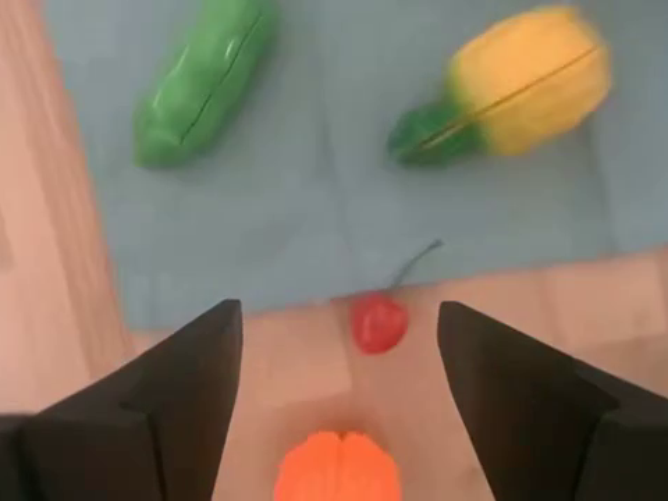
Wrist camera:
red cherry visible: Yes.
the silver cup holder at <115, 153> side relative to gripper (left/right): Not in the image.
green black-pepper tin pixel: Can't see any green black-pepper tin.
